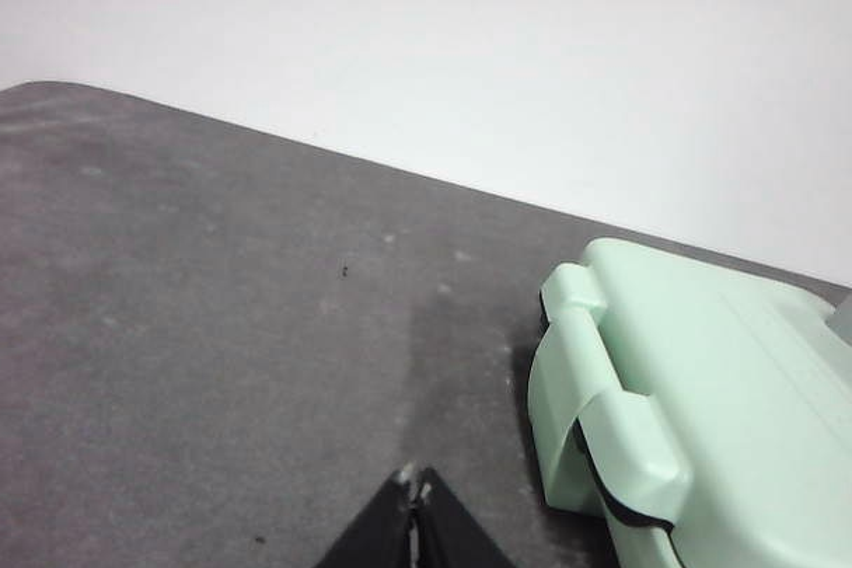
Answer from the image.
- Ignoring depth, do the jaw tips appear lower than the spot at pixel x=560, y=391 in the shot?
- Yes.
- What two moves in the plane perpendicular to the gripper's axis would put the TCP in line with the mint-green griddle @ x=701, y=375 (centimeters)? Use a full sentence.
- Aligning the claw with the mint-green griddle @ x=701, y=375 in the gripper's own frame takes 12.1 centimeters right and 3.9 centimeters down.
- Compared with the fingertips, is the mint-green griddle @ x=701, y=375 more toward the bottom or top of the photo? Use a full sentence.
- The mint-green griddle @ x=701, y=375 is closer to the top edge than the fingertips.
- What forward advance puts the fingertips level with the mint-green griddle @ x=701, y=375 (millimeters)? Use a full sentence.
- The remaining forward travel before the fingers are even with the mint-green griddle @ x=701, y=375 is 144 millimeters.
